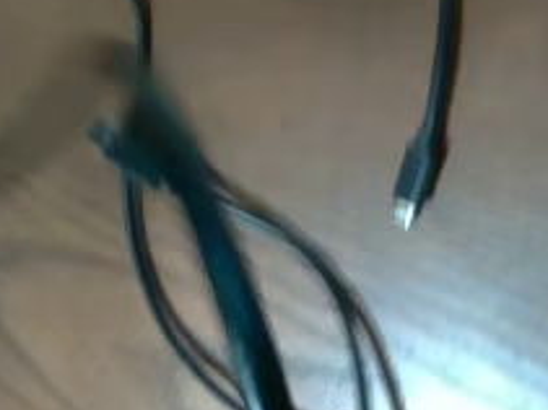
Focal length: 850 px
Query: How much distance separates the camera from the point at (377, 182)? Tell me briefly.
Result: Maybe 29.5cm.
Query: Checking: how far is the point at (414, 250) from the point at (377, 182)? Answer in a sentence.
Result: The distance is about 2.7cm.
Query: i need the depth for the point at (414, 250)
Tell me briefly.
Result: Somewhere near 28.9cm.
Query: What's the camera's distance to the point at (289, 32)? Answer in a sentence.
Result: I'd estimate 31.1cm.
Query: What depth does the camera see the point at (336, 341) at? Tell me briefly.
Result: Looks like 30.3cm.
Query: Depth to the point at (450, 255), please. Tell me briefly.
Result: Roughly 28.3cm.
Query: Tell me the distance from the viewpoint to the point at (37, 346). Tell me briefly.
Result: 37.6cm, roughly.
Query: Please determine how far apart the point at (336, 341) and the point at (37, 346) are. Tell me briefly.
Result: About 14.8cm, straight-line.
